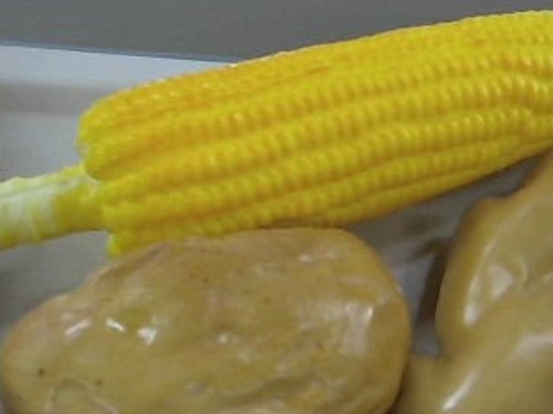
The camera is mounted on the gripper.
Which is further off, the surface at <125, 125> or the surface at <4, 332>? Answer in a sentence.
Answer: I'd go with the surface at <4, 332>.
Which one is less deep in the scene, the surface at <324, 50> or the surface at <211, 401>? Answer in a sentence.
Answer: That's the surface at <211, 401>.
How far does the surface at <127, 165> lie from the point of view of this shot? Tell me briefly.
Answer: 18.7 centimetres from the camera.
When you look at this photo, can you tell me which of the two, the surface at <115, 40> or the surface at <149, 166>, is positioned farther away from the camera that took it? Answer in a sentence.
Answer: The surface at <115, 40> is deeper.
For the log: distance between the surface at <127, 165> and the surface at <211, 401>? Tell me briefly.
Answer: Roughly 6.4 centimetres in a straight line.
